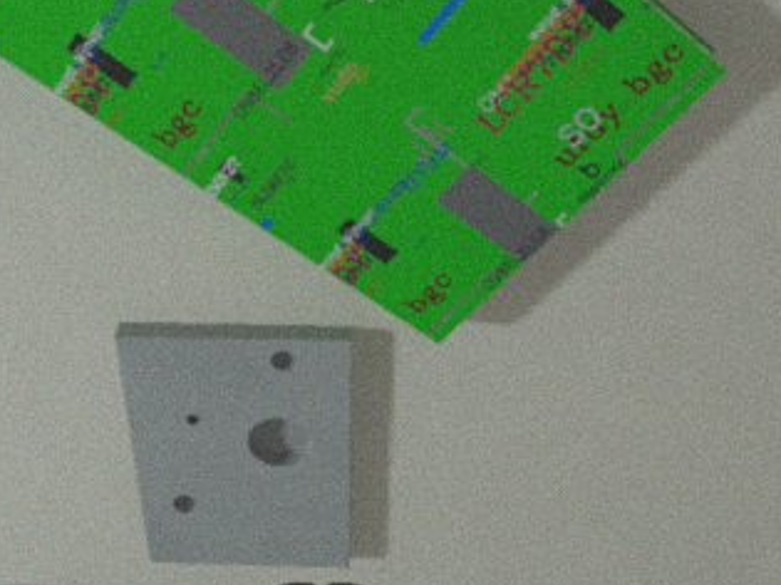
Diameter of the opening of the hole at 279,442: 2.9 centimetres
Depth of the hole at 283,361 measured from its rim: 0.5 centimetres
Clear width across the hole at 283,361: 1.1 centimetres
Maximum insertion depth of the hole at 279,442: 1.0 centimetres
